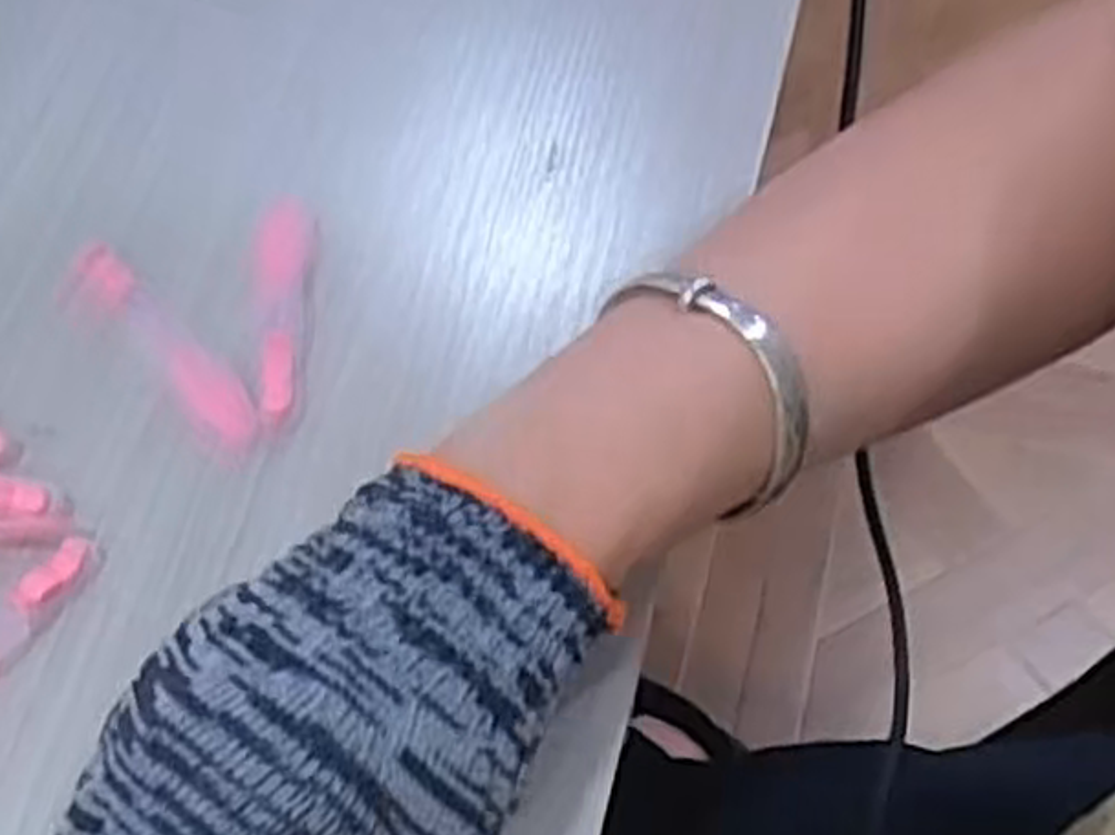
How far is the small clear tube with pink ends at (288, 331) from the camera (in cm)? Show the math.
Edge pixels: (291, 201), (268, 432)
Actual size ≈ 6.3 cm
Size in the image = √((291 − 268)² + (432 − 201)²) = 232 px
Focal length ≈ 1330 px
Distance from the camera = focal length × actual size ÷ size in the image = 1330 × 6.3 ÷ 232 = 36.1 cm
